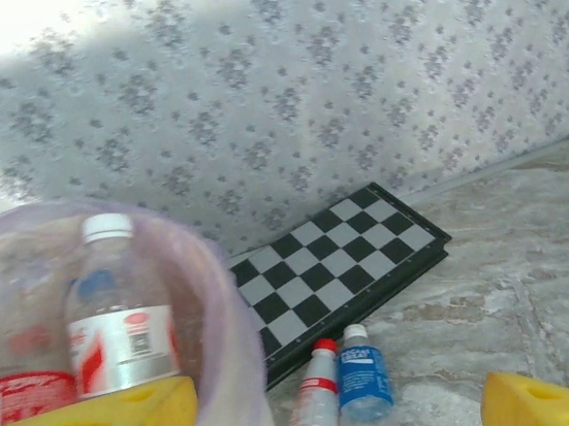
Q1. If the red label at pixel (35, 396) were removed, would the number of items to the right of the gripper, from the camera's view, go down?
A1. no

Q2. Suppose the red label at pixel (35, 396) is dragged straight away from the pink liner at pixel (217, 307). Which way does it move in the camera's view, right or left?
A2. left

Q3. Trimming the picture strip by strip from its top, does the pink liner at pixel (217, 307) survive longer than the red label at pixel (35, 396)?
A3. no

